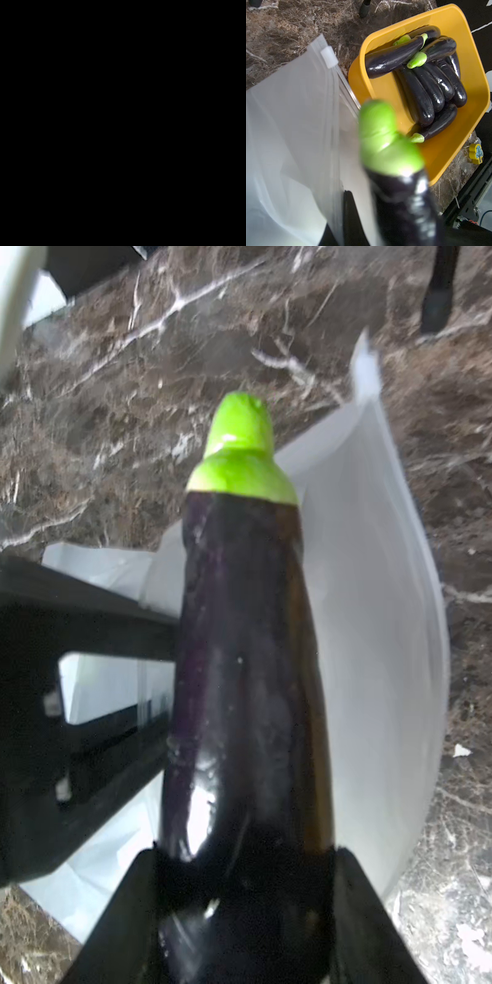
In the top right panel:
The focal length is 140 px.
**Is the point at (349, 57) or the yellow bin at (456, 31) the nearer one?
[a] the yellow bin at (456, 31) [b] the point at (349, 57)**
b

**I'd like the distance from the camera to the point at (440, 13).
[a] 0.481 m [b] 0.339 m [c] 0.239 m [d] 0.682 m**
b

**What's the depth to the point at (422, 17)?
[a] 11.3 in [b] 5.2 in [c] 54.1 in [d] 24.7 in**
a

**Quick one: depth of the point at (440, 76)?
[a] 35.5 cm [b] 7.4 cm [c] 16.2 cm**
a

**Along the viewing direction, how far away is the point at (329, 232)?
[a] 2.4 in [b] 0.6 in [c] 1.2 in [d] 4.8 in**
a

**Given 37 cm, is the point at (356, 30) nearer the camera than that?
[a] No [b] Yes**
b

